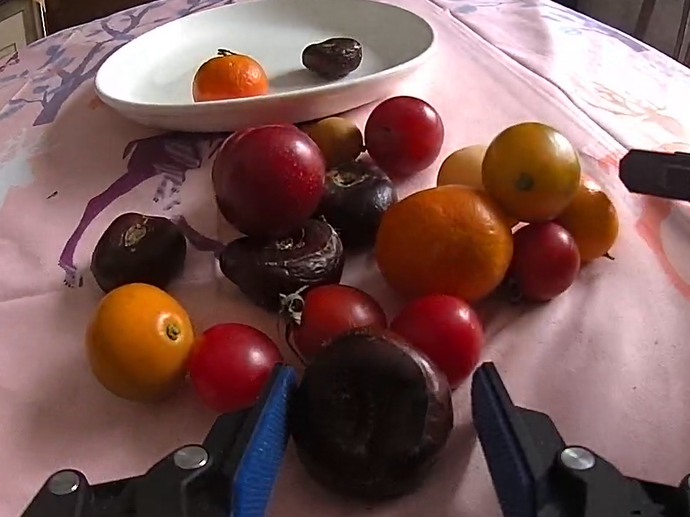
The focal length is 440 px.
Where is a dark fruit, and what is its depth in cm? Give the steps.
Pixel: (371, 406)
Edge pixels: (303, 375), (436, 457)
Span in the image = sqrt((436 - 303)**2 + (457 - 375)**2) = 156 px
Physical span ~ 3.8 cm
Depth = focal length * physical span / span in the image = 440 * 3.8 / 156 = 10.7 cm
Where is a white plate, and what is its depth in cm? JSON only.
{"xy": [147, 79], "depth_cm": 28.8}
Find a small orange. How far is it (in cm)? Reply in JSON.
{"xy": [139, 335], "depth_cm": 11.2}
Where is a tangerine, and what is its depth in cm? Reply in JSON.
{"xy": [227, 76], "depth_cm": 21.8}
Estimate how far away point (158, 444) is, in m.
0.118
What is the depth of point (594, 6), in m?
1.360
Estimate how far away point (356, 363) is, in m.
0.106
